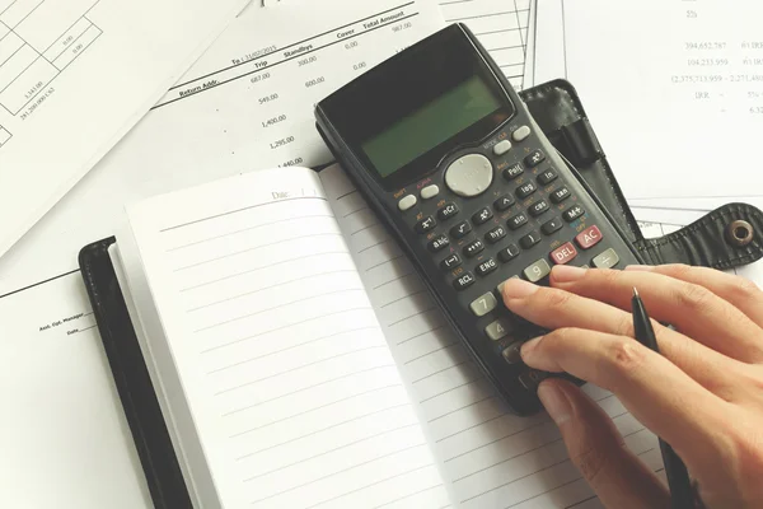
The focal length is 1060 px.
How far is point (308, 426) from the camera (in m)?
0.414
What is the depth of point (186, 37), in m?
0.488
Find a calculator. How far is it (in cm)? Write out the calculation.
Pixel: (468, 191)
Endpoints: (392, 57), (563, 374)
Size in the image = √((563 - 392)² + (374 - 57)²) = 360 px
Real size ≈ 15.2 cm
Depth = focal length × real size / size in the image = 1060 × 15.2 / 360 = 44.8 cm
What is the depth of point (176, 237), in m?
0.424
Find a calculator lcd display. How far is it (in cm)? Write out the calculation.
Pixel: (430, 125)
Endpoints: (370, 160), (490, 89)
Size in the image = √((490 - 370)² + (160 - 89)²) = 139 px
Real size ≈ 6.0 cm
Depth = focal length × real size / size in the image = 1060 × 6.0 / 139 = 45.8 cm
